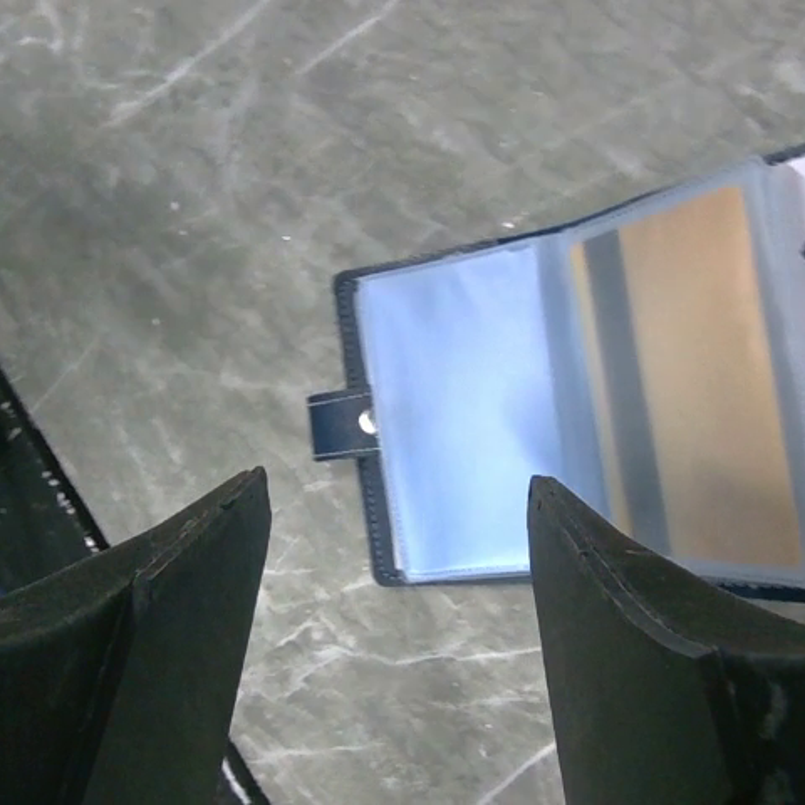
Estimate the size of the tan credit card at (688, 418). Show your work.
True size: about 8.7 cm
Endpoints: (654, 214), (712, 561)
Apparent size = sqrt((712 - 654)^2 + (561 - 214)^2) = 352 px
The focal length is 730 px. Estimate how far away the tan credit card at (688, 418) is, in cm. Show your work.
Distance from the camera = focal length * true size / apparent size = 730 * 8.7 / 352 = 18.0 cm
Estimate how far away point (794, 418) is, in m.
0.159
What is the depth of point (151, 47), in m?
0.274
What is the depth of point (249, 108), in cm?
25.7
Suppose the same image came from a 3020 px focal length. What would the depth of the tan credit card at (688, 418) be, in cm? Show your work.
Distance from the camera = focal length * true size / apparent size = 3020 * 8.7 / 352 = 74.6 cm
